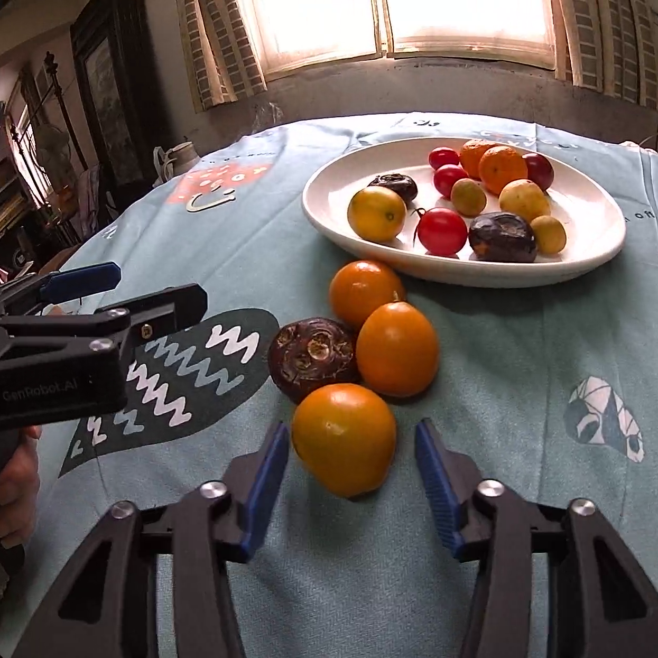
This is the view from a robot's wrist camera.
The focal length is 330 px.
grip width for the orange fruit at (341, 428): 0.039 metres
the white plate depth (from camera): 0.194 metres
the orange fruit at (341, 428) z distance from camera: 0.104 metres
